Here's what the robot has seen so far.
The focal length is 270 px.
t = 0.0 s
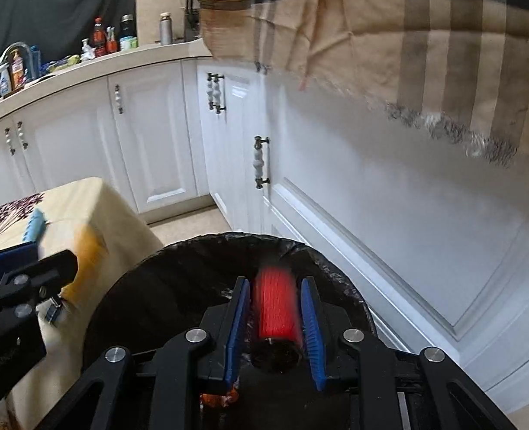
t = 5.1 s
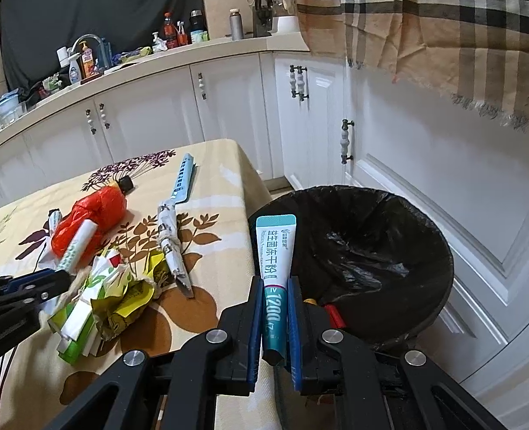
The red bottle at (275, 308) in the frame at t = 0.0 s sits 10.5 centimeters from the camera.
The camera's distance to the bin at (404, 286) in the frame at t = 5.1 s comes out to 30.1 centimeters.
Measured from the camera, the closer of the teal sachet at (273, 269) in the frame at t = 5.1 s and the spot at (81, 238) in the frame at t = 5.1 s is the teal sachet at (273, 269) in the frame at t = 5.1 s.
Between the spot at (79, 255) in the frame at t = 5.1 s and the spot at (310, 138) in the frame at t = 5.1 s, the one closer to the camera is the spot at (79, 255) in the frame at t = 5.1 s.
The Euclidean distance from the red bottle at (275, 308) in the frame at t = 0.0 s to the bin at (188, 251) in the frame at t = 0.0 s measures 22.7 centimeters.
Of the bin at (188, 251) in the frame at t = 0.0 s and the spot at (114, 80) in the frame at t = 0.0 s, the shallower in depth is the bin at (188, 251) in the frame at t = 0.0 s.
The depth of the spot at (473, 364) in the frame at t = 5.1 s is 32.3 centimeters.
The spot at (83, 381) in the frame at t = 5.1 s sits 12.4 centimeters from the camera.
